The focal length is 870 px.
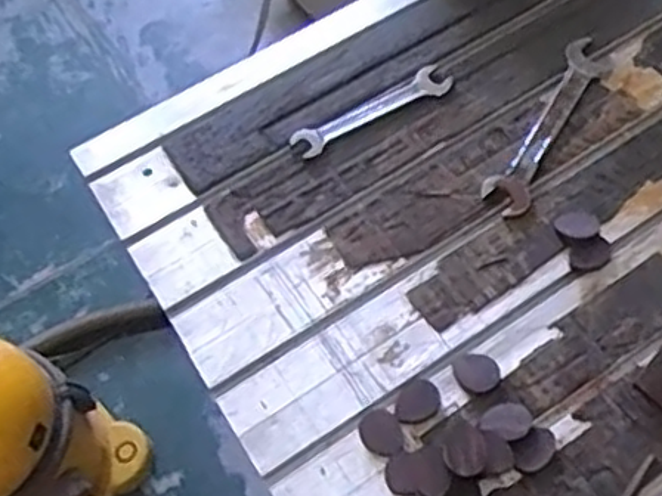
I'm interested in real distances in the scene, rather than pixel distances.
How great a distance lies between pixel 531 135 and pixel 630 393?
0.987 ft

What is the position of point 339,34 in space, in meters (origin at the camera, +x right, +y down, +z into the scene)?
(0.011, -0.258, 1.042)

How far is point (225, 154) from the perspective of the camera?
97.1cm

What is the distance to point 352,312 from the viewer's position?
854 millimetres

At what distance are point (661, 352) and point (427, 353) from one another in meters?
0.215

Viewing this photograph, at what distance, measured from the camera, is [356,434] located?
0.788m

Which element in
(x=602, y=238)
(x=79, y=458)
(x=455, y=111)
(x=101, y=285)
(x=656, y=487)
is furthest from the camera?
(x=101, y=285)

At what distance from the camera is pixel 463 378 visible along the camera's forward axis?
80.2 cm

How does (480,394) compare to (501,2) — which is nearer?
(480,394)

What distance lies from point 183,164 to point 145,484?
797 mm

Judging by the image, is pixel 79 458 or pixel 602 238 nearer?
pixel 602 238

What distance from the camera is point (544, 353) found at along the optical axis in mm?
801

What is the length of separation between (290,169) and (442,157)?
166mm

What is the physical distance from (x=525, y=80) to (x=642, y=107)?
0.133 m

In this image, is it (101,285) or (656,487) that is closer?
(656,487)

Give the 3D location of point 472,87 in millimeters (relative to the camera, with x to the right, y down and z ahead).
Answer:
(161, -182, 971)

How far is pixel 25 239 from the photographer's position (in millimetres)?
1906

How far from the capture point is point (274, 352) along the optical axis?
0.840 meters

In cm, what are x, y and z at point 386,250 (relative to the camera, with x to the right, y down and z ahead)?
(5.7, 0.2, 88.2)

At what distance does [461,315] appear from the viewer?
833 mm

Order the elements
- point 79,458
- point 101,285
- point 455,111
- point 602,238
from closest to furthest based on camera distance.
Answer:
point 602,238 → point 455,111 → point 79,458 → point 101,285

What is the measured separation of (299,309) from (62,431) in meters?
0.693

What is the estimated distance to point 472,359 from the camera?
2.658 feet
